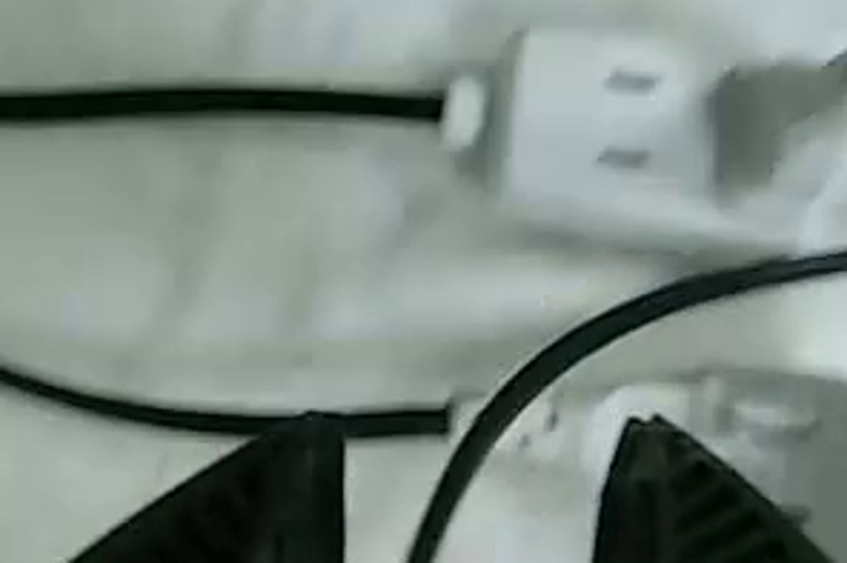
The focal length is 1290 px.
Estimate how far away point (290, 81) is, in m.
0.211
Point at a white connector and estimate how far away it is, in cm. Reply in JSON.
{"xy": [605, 135], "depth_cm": 20.5}
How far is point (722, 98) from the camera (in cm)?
20.5
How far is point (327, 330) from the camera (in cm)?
20.8
